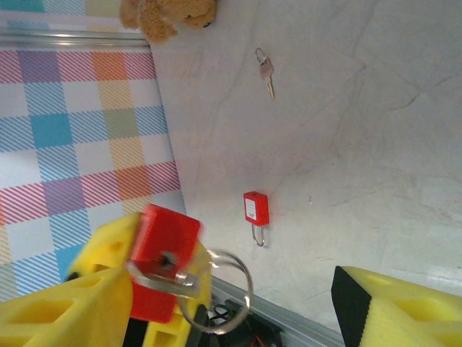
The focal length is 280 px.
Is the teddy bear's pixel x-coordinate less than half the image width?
Yes
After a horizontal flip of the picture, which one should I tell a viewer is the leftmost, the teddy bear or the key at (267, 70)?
The key
